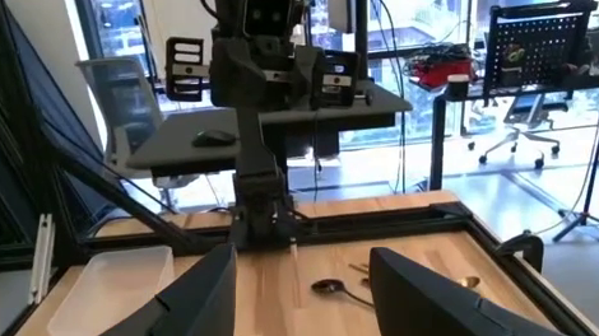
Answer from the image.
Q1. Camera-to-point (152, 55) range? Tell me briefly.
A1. Close to 308.1 centimeters.

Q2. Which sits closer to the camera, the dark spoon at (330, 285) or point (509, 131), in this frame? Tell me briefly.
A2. The dark spoon at (330, 285) is in front.

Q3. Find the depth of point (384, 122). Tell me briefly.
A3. About 111.4 centimeters.

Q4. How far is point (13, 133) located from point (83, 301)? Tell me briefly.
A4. ~29.9 centimeters

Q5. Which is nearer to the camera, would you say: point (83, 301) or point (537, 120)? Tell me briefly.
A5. Point (83, 301), I think.

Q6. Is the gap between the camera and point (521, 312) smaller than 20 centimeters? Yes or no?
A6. no

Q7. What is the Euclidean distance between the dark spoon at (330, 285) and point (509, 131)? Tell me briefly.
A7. 333.9 centimeters or so.

